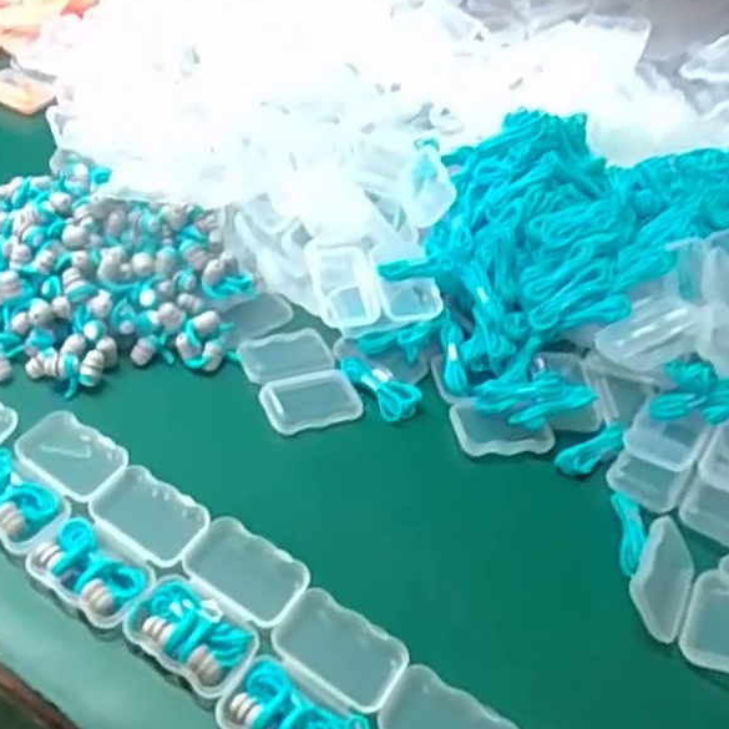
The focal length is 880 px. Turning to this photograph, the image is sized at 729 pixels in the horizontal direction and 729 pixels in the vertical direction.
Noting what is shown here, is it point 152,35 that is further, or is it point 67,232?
point 152,35

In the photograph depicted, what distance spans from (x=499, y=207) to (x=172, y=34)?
1.253 ft

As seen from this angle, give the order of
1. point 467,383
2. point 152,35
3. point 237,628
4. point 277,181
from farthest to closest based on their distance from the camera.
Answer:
1. point 152,35
2. point 277,181
3. point 467,383
4. point 237,628

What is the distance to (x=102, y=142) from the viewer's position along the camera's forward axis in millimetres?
630

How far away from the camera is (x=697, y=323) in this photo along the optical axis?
522mm

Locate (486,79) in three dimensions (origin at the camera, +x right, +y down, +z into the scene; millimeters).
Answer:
(103, -242, 740)

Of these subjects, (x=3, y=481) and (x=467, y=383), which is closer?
(x=3, y=481)

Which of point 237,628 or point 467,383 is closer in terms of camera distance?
point 237,628

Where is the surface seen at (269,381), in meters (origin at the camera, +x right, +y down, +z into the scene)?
(-0.056, 0.010, 0.518)

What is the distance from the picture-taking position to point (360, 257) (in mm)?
561

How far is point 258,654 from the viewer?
1.285 ft

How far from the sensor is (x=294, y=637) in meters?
0.408

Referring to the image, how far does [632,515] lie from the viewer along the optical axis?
49.6 cm

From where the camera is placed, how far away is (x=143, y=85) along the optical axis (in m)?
0.696

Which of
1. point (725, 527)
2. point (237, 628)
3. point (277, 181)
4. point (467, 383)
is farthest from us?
point (277, 181)

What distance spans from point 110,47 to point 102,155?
0.607ft

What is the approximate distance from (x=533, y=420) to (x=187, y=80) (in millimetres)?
431

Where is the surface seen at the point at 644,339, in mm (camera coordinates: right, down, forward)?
(157, -15, 519)

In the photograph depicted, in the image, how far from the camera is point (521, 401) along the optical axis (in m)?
0.524

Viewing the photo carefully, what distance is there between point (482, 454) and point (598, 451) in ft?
0.216

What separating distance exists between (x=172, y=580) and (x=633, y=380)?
30.0cm

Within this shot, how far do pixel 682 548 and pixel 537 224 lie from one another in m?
0.208

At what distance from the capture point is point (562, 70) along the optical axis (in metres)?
0.722
